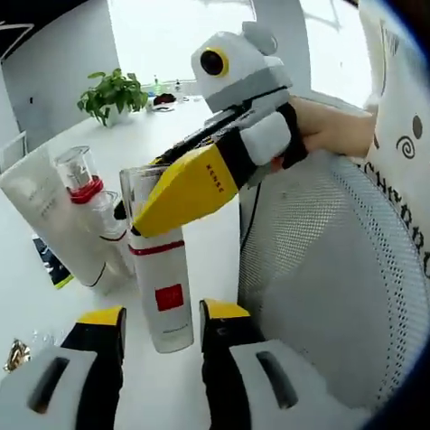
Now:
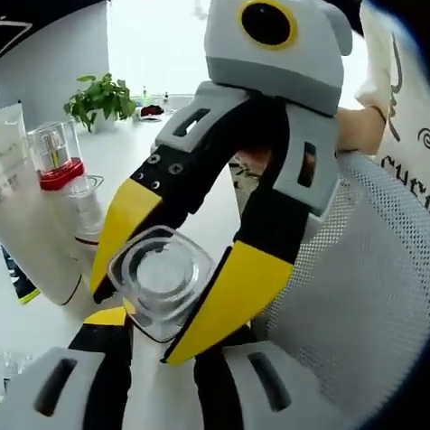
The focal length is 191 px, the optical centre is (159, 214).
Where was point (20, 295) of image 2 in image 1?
[55, 282]
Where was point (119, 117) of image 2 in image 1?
[133, 109]
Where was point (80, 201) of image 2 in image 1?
[102, 213]
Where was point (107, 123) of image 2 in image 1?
[121, 116]
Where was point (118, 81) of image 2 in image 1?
[128, 75]
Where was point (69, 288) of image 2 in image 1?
[96, 273]
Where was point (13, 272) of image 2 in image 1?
[47, 264]
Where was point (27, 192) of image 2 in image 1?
[63, 209]
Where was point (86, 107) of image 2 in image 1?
[99, 103]
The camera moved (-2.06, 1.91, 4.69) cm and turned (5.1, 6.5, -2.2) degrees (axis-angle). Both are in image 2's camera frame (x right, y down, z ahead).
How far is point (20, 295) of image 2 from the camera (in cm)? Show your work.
Same point in image 1: (55, 282)
Lens distortion: too large to triangulate
Estimated depth ≈ 17.1 cm
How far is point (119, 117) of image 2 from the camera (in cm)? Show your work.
Same point in image 1: (133, 109)
Lens distortion: too large to triangulate
Estimated depth ≈ 96.7 cm
